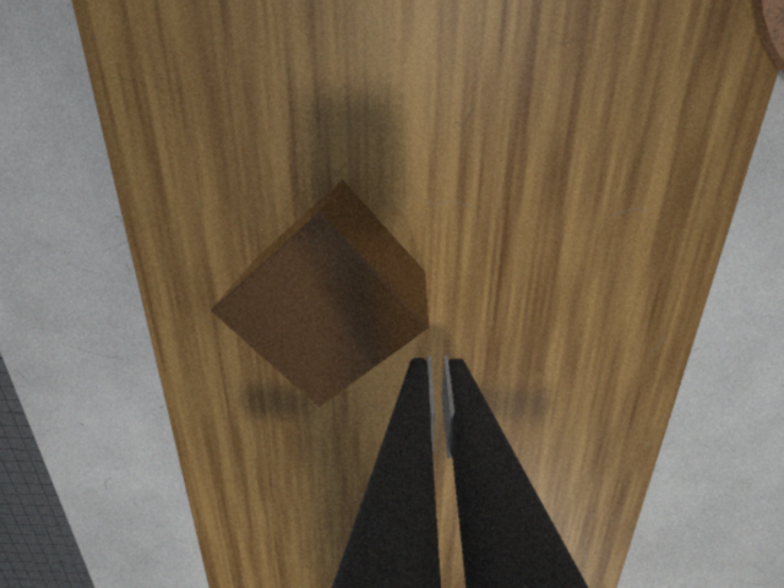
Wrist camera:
> How deep is pixel x=218, y=559 relative to the fingertips, in the gripper's pointing direction, in cm? Tell me briefly.
Pixel x=218, y=559 is 2.7cm ahead.
> How far must you still advance to be level with pixel x=9, y=333, in cm? Tell me briefly.
About 3.8cm along the axis.
> Euclidean distance, fingertips → the block seen at x=328, y=298, in cm? Tell me briefly.
approx 4.7cm
> up or down in the picture so the gripper points at pixel x=200, y=576
Tell me briefly.
Camera frame says down.
> Gripper needs to go left or right to reach pixel x=200, y=576? Tell me briefly.
Left, as far as I can tell.
> Tell me if pixel x=218, y=559 is further right than the fingers. (yes/no)
No
